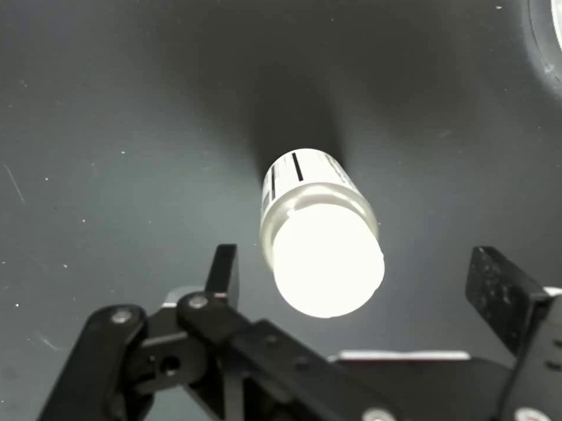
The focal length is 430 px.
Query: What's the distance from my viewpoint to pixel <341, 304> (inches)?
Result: ~6.4in
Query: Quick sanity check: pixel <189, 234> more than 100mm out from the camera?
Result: Yep
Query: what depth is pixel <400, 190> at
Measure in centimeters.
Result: ~26.6cm
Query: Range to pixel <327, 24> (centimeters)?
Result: ~23.4cm
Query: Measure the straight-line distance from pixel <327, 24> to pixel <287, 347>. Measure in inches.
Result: ~7.7in
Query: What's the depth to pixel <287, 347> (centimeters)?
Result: ~8.9cm
